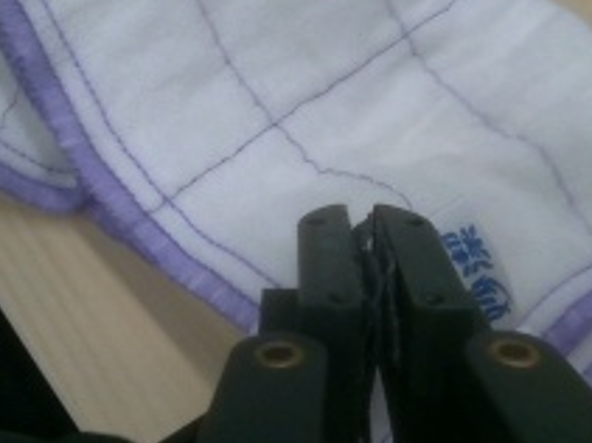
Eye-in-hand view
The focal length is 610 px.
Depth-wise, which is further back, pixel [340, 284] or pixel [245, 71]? pixel [245, 71]
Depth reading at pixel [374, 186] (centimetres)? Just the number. 13.0
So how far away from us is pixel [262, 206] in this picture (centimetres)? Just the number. 12.6
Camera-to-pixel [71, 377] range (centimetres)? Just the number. 14.8
